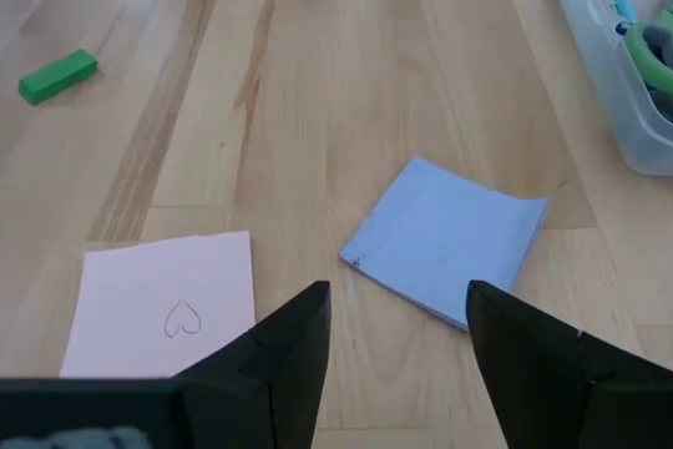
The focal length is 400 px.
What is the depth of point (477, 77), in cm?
26.5
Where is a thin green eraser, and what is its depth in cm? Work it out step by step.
Position in the image: (67, 70)
Opposite edges: (21, 95), (94, 57)
Apparent size = √((94 − 21)² + (95 − 57)²) = 82 px
Actual size ≈ 5.0 cm
Depth = focal length × actual size ÷ apparent size = 400 × 5.0 ÷ 82 = 24.4 cm
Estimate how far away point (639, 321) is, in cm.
17.8
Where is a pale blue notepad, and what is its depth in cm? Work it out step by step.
Position in the image: (448, 232)
Opposite edges: (381, 197), (517, 271)
Apparent size = √((517 − 381)² + (271 − 197)²) = 155 px
Actual size ≈ 7.5 cm
Depth = focal length × actual size ÷ apparent size = 400 × 7.5 ÷ 155 = 19.4 cm
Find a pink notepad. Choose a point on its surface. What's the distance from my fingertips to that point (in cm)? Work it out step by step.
Where the fingertips would meet: pixel (398, 295), depth ≈ 10.9 cm
Pink notepad: pixel (165, 309), depth ≈ 17.1 cm
Forward = object depth − fingertip depth = 17.1 − 10.9 = 6.2 cm
Right of the fingertips ≈ -9.3 cm
Down from the fingertips ≈ 1.7 cm
Straight-line distance = √(forward² + right² + down²) = √(6.2² + (-9.3)² + 1.7²) = 11.3 cm
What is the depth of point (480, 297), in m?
0.095
